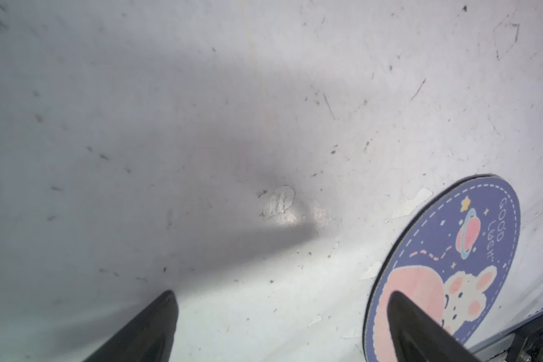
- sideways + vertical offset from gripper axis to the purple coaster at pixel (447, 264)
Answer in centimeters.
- Right by 12.6 cm, down by 4.5 cm
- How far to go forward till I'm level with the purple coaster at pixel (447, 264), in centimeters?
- 6.2 cm
